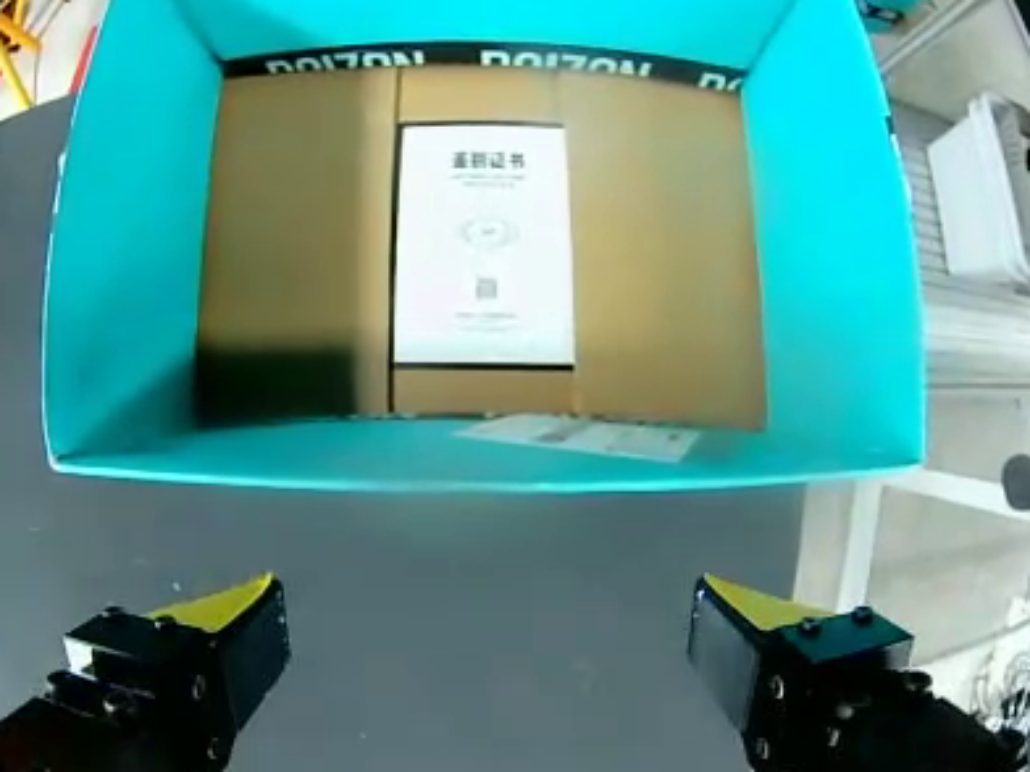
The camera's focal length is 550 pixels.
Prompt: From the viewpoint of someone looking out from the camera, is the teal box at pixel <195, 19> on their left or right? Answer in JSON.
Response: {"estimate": "left"}

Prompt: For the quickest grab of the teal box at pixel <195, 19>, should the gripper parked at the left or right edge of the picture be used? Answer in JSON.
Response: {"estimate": "left"}

